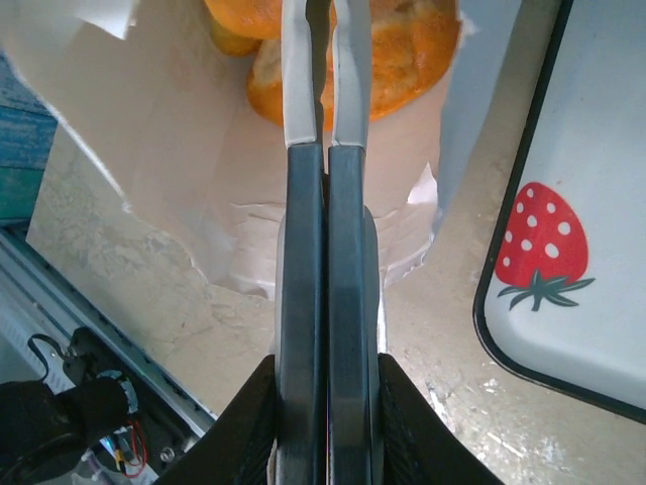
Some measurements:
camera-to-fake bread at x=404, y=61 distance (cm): 25.1
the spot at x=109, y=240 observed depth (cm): 45.7
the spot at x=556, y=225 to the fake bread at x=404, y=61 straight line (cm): 14.8
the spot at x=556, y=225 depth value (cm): 26.2
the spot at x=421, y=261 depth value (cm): 30.1
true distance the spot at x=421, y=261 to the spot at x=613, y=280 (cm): 12.2
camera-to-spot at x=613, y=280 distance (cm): 25.1
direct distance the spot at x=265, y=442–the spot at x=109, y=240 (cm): 46.3
